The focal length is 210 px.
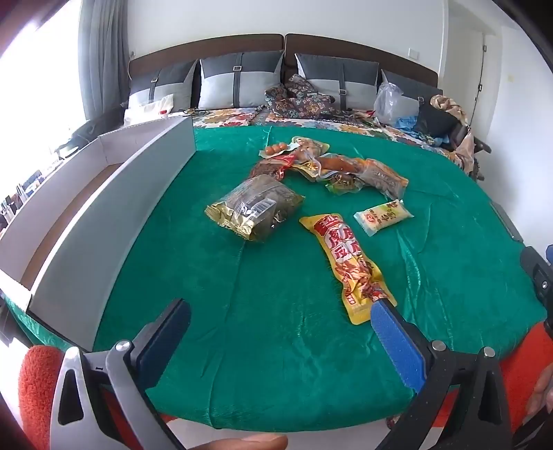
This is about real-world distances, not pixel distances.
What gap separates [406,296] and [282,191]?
0.21m

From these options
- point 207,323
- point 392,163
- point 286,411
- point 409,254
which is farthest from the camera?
point 392,163

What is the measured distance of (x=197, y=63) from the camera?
3.635ft

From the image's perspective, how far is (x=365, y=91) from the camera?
1093mm

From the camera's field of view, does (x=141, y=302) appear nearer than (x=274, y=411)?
No

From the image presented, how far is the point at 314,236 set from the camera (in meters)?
0.28

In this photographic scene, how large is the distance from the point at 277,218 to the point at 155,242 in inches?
7.90

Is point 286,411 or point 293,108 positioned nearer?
point 286,411

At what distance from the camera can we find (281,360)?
17.2 centimetres

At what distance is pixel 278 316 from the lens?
0.21 meters

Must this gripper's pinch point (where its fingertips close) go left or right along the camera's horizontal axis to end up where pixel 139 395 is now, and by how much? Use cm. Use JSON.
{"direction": "left", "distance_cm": 3.9}

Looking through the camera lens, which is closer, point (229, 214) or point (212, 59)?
point (229, 214)

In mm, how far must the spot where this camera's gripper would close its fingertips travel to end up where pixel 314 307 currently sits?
95

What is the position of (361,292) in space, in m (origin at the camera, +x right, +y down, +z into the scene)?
(0.084, 0.056, 0.203)

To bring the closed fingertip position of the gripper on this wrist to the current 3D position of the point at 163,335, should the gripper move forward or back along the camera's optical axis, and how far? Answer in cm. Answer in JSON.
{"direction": "back", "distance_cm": 5.4}

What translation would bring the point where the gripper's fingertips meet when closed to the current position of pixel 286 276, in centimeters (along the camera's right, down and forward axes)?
(0.8, 1.0, 11.2)

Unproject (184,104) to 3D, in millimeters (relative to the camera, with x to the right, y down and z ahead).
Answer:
(-680, -949, 1196)

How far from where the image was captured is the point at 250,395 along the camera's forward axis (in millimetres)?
147

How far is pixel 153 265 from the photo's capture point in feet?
0.86

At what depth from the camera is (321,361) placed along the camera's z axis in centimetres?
16.7

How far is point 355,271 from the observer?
21.5cm

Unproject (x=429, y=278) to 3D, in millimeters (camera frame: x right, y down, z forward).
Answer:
(189, 51, 218)

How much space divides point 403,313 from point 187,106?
164.2 centimetres

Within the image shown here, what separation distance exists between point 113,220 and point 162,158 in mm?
175

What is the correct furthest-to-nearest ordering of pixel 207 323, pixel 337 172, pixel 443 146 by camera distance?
pixel 443 146 > pixel 337 172 > pixel 207 323

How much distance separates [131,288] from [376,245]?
1.110ft

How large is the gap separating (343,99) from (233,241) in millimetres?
1319
